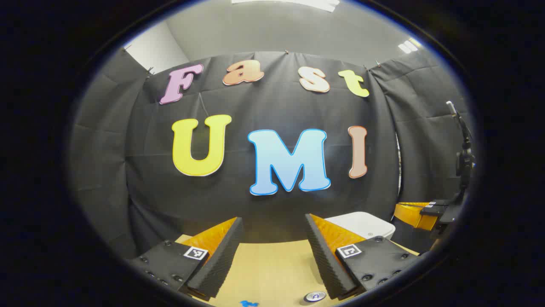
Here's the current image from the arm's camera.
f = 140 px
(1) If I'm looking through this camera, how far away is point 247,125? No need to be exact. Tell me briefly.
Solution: Somewhere near 60 centimetres.
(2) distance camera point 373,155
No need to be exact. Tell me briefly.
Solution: Around 63 centimetres.
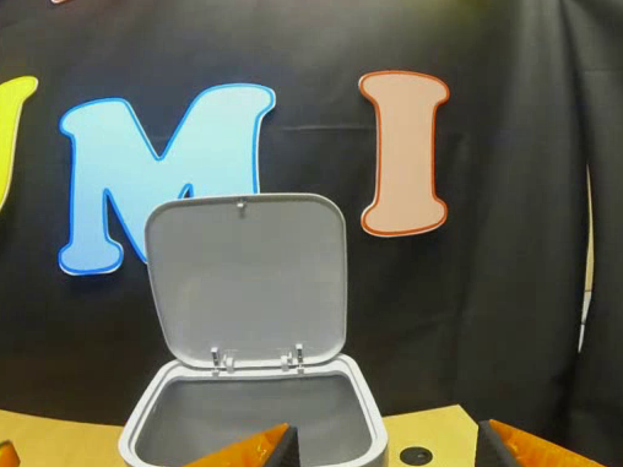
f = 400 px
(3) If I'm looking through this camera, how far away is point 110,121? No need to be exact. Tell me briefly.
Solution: Somewhere near 53 centimetres.
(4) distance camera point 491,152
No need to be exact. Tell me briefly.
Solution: Around 64 centimetres.
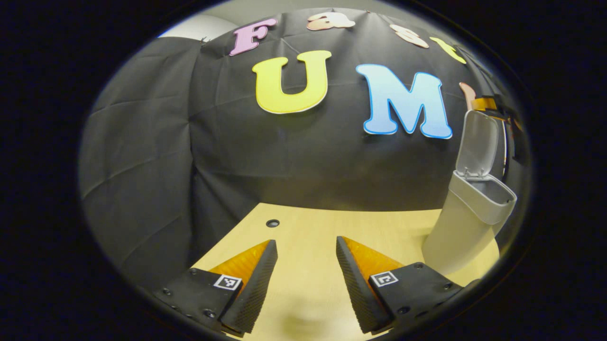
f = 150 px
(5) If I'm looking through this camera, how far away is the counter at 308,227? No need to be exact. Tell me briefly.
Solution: Somewhere near 55 centimetres.
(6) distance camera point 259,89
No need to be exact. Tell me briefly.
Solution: Around 52 centimetres.
